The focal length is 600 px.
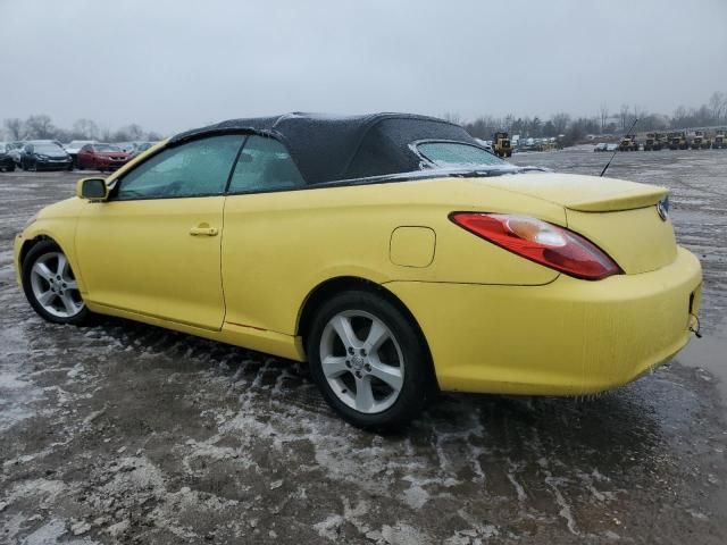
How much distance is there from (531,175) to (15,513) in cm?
259

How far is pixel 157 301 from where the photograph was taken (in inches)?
144

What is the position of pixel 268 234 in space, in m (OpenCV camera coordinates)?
(-0.48, -0.19, 3.01)

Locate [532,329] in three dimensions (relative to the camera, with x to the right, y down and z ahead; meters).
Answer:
(0.64, 0.22, 2.28)

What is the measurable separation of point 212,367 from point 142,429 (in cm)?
80

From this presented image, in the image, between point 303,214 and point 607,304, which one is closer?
point 607,304

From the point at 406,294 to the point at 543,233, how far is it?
1.99 ft

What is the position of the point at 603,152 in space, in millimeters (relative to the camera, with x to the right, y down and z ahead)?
(22475, -11211, 55969)

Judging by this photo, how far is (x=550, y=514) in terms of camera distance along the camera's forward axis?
7.28ft

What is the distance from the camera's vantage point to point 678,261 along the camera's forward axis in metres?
2.72

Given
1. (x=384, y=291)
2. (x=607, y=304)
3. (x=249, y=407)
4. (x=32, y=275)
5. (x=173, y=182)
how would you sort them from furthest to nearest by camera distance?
(x=32, y=275), (x=173, y=182), (x=249, y=407), (x=384, y=291), (x=607, y=304)

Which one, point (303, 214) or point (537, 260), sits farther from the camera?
point (303, 214)

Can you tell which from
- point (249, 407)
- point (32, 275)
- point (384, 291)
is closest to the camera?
point (384, 291)

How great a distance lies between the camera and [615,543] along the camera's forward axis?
206cm

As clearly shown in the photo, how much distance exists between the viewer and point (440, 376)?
252cm

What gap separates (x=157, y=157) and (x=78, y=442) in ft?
6.21

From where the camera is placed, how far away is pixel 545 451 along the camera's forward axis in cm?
265

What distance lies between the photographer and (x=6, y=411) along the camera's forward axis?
10.0 ft

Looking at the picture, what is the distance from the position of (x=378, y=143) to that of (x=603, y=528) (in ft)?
6.40

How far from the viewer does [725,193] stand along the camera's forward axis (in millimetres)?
13664

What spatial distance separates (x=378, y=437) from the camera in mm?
2803

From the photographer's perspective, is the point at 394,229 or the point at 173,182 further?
the point at 173,182

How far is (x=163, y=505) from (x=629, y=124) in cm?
362
